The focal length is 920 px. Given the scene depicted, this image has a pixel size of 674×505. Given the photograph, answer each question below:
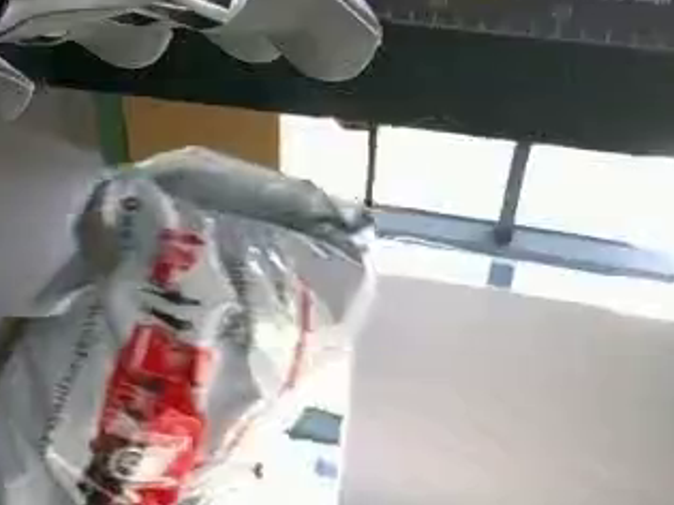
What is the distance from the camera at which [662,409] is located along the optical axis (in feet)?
11.86

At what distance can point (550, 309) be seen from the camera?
11.390ft

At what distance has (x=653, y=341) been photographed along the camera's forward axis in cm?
348.0

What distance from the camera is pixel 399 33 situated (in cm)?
38.4

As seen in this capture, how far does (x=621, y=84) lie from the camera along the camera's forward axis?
0.38m

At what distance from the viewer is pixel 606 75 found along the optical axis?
14.94 inches

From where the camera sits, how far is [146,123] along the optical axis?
0.56 metres

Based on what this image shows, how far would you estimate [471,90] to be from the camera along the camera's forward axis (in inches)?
15.45

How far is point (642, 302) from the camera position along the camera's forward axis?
3.44 m
